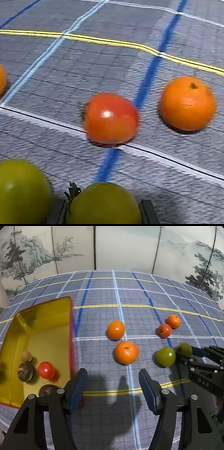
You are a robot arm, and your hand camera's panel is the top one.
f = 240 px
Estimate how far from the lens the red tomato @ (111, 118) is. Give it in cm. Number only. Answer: 13.8
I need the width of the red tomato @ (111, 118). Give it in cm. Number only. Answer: 3.3
